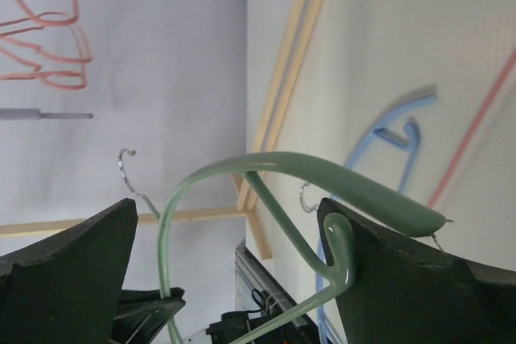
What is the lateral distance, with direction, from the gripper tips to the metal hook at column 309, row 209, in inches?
5.3 in to the right to line up with the metal hook at column 309, row 209.
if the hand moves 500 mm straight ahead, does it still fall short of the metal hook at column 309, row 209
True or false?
false
